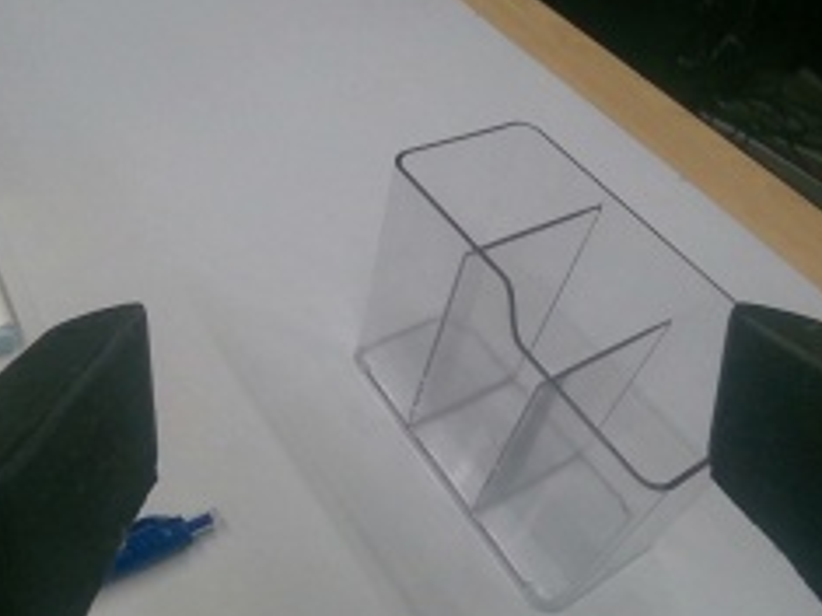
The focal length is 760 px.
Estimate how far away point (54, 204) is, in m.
0.35
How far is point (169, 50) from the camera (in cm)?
45.4
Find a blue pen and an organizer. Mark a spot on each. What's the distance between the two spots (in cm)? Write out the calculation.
Blue pen: at (159, 533), depth ≈ 24.3 cm
Organizer: at (568, 386), depth ≈ 22.9 cm
Offset in the image plane ≈ 13.6 cm
Depth offset = 24.3 − 22.9 = 1.4 cm
Straight-line distance = √(offset in the image plane² + depth offset²) = √(13.6² + 1.4²) = 13.7 cm
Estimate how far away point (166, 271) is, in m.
0.33
